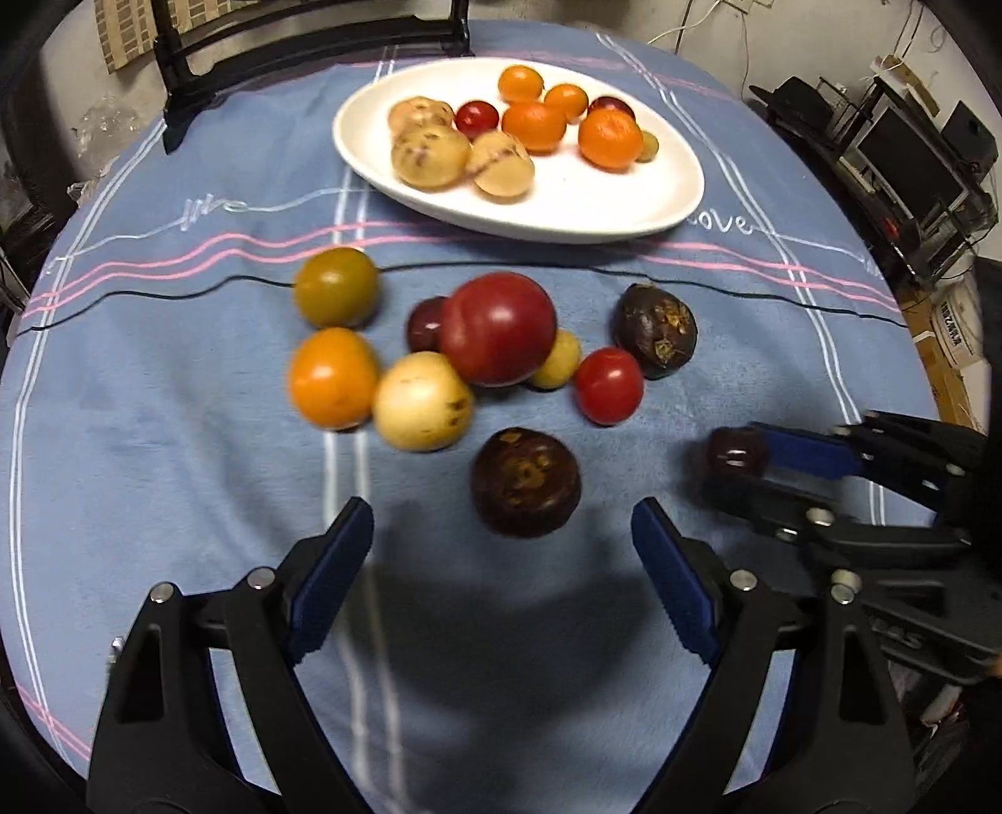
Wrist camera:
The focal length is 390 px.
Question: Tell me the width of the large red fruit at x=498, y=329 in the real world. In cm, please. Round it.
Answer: Maybe 4 cm.

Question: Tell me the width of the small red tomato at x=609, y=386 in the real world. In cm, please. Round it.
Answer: Maybe 3 cm.

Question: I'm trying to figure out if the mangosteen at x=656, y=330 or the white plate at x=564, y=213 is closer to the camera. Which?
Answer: The mangosteen is nearer.

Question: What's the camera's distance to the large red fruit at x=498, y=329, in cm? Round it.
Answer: I'd estimate 12 cm.

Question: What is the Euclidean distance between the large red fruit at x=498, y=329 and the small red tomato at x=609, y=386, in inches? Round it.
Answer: Close to 2 in.

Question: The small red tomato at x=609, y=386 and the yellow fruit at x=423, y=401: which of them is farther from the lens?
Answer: The small red tomato, I'd say.

